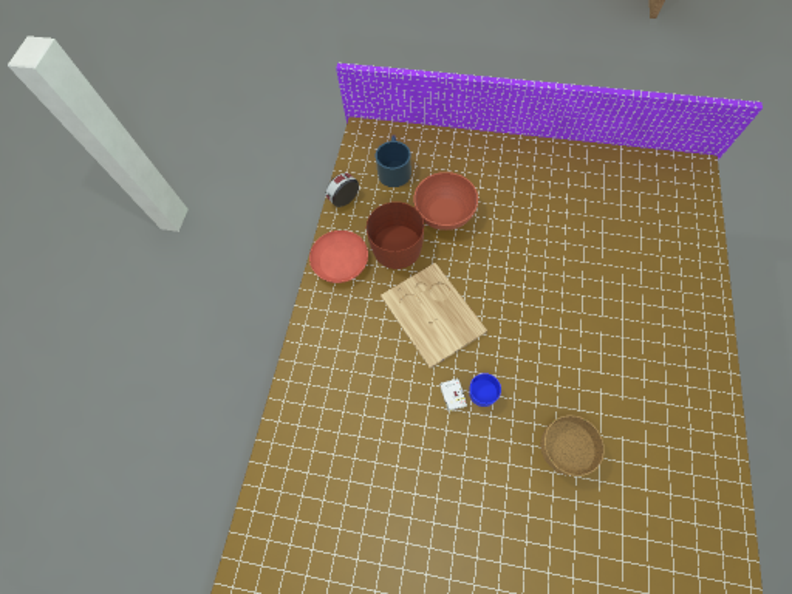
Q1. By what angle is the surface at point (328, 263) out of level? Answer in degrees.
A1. 2

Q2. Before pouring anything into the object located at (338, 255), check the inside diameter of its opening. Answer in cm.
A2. 14

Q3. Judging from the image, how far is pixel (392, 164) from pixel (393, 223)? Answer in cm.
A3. 19

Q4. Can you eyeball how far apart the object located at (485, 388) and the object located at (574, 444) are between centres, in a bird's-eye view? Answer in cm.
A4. 20

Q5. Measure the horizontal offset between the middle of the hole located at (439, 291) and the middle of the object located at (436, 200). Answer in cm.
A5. 23

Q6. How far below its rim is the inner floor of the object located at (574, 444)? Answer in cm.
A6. 4

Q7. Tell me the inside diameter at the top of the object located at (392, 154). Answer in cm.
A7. 8

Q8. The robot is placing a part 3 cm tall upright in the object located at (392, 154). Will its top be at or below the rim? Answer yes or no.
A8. yes

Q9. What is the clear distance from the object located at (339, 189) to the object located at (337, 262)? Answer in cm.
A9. 7

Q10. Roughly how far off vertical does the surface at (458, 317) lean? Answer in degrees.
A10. 90

